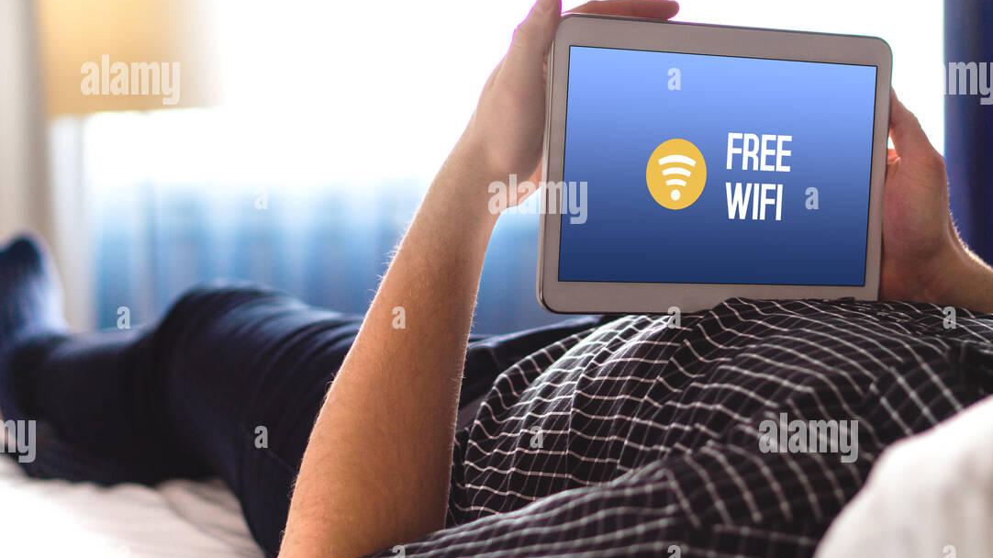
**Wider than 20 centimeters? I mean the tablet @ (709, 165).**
Yes

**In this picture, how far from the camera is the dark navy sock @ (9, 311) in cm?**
Approx. 141.6 centimeters

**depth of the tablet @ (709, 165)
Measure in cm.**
Approx. 77.5 centimeters

